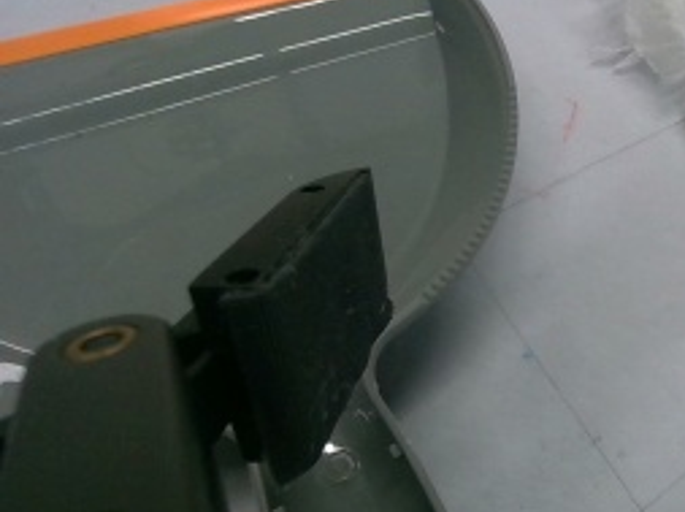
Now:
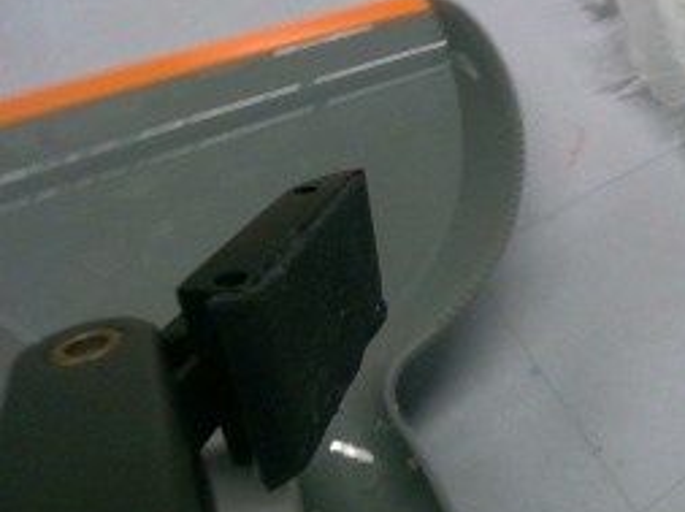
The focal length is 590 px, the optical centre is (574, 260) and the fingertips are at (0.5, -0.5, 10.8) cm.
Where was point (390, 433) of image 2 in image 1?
[372, 420]
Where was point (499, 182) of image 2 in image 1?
[488, 158]
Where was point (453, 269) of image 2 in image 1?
[437, 244]
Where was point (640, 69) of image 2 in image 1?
[636, 41]
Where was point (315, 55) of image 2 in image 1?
[286, 22]
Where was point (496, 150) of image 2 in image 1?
[485, 125]
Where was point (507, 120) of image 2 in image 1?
[498, 94]
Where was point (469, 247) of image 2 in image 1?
[456, 222]
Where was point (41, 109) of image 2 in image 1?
out of view
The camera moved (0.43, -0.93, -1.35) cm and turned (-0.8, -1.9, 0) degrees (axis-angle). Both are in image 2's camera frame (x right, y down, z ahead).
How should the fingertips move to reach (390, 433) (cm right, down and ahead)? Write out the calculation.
Match in image 1: (372, 420)
Lens distortion: small
With the camera's turn undone = (372, 420) rotated by (0.8, 1.9, 0) degrees = (394, 410)
Shift in y = 410 - 433 = -23 px
Pixels from centre = 410 - 260 = 150 px
Depth = (focal length × move down - pixels from centre × move ahead) / shift = (590 × (-0.93) - 150 × (-1.35)) / (-23) = (-548.7 - (-202.5)) / (-23) = -346.2 / (-23) = 15.1 cm
Right of the camera = (x - centre x) × depth / focal length = (390 - 574) × 15.1 / 590 = -4.7 cm
Down from the camera = (y - centre y) × depth / focal length = (433 - 260) × 15.1 / 590 = 4.4 cm
From the fingertips = (right, down, depth) - fingertips = (-4.7, 4.4, 15.1) - (0.5, -0.5, 10.8) = (-5.2, 4.9, 4.3) cm
Would closing now pinch that exact spot? no
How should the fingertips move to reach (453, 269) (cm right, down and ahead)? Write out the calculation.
Match in image 1: (437, 244)
Lens distortion: small
With the camera's turn undone = (437, 244) rotated by (0.8, 1.9, 0) degrees = (457, 236)
Shift in y = 236 - 269 = -33 px
Pixels from centre = 236 - 260 = -24 px
Depth = (focal length × move down - pixels from centre × move ahead) / shift = (590 × (-0.93) - (-24) × (-1.35)) / (-33) = (-548.7 - 32.4) / (-33) = -581.1 / (-33) = 17.6 cm
Right of the camera = (x - centre x) × depth / focal length = (453 - 574) × 17.6 / 590 = -3.6 cm
Down from the camera = (y - centre y) × depth / focal length = (269 - 260) × 17.6 / 590 = 0.3 cm
From the fingertips = (right, down, depth) - fingertips = (-3.6, 0.3, 17.6) - (0.5, -0.5, 10.8) = (-4.1, 0.8, 6.8) cm
Would closing now pinch that exact spot? no
